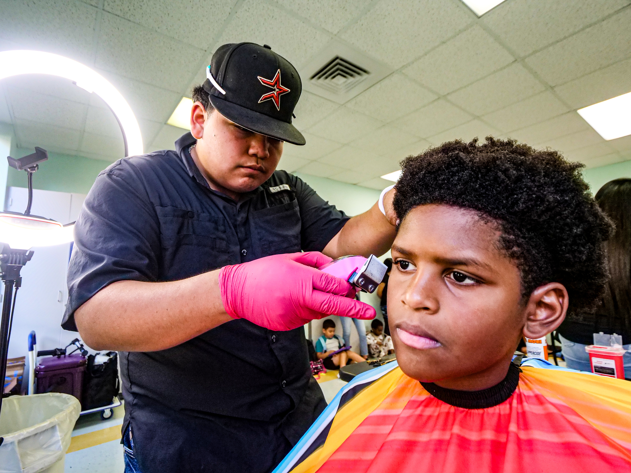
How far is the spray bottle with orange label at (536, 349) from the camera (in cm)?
135.8
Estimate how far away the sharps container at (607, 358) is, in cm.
138.4
